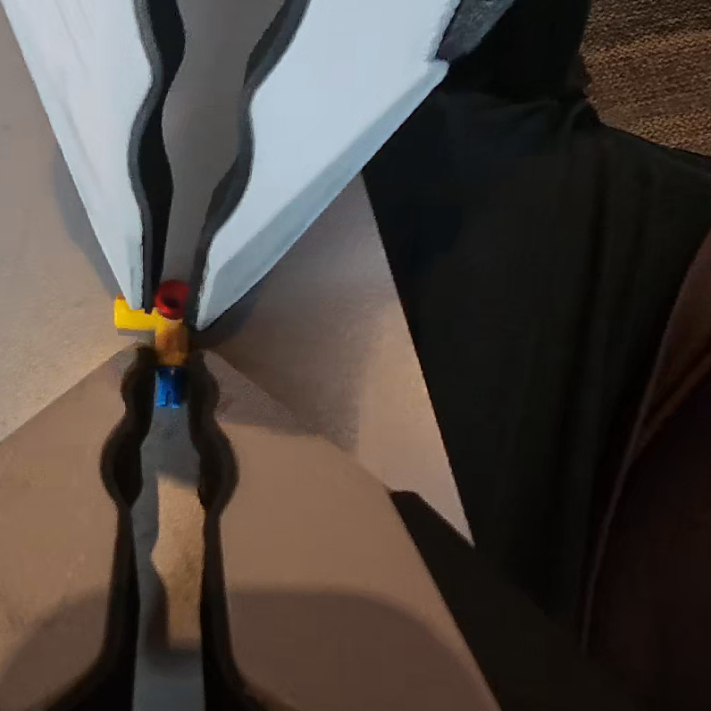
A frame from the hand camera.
* **pixel <482, 18> depth (from camera):** 10.2 cm
* **pixel <528, 554> z-depth:** 25.3 cm
* **range to pixel <634, 240>:** 29.6 cm
* **pixel <698, 326> depth (from camera):** 28.7 cm
* **sensor-to-pixel <413, 521> distance:** 9.4 cm
* **pixel <634, 240> to pixel <545, 351> dist:** 5.4 cm
* **pixel <544, 377> z distance from camera:** 27.3 cm
